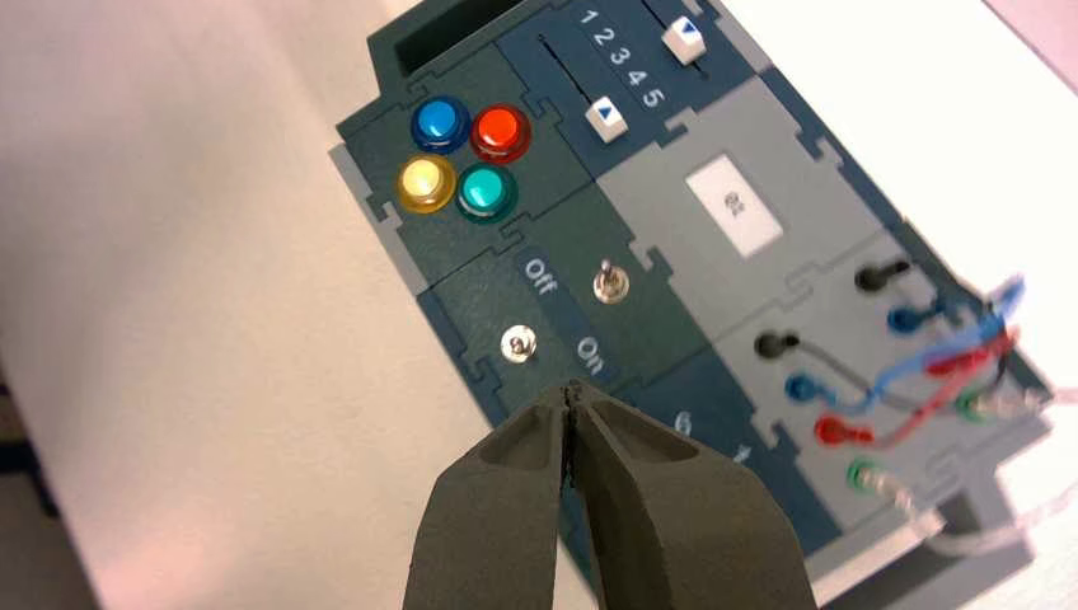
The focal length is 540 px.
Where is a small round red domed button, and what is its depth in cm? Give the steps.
Location: (496, 127)
Edges: (470, 134), (530, 134)
Apparent size = 530 - 470 = 60 px
Real size ≈ 3.2 cm
Depth = focal length · real size / apparent size = 540 · 3.2 / 60 = 28.8 cm
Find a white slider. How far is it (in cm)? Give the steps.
Location: (607, 121)
Edges: (594, 102), (618, 136)
Apparent size = √((618 - 594)² + (136 - 102)²) = 42 px
Real size ≈ 2.1 cm
Depth = focal length · real size / apparent size = 540 · 2.1 / 42 = 27.0 cm
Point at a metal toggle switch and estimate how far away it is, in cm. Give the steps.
Location: (612, 284)
Edges: (611, 262), (611, 303)
Apparent size = 303 - 262 = 41 px
Real size ≈ 2.0 cm
Depth = focal length · real size / apparent size = 540 · 2.0 / 41 = 26.3 cm
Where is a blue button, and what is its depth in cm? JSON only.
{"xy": [437, 123], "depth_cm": 28.7}
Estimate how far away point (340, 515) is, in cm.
35.5
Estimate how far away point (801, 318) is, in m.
0.26
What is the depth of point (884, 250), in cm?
25.5
